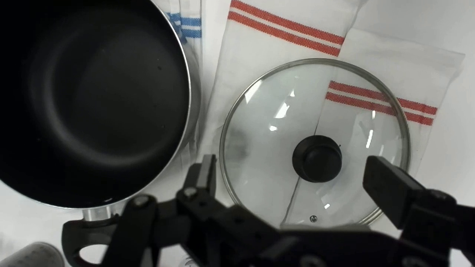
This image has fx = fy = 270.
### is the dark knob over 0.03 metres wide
yes

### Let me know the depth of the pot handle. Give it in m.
0.29

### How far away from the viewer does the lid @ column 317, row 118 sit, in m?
0.37

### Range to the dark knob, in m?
0.33

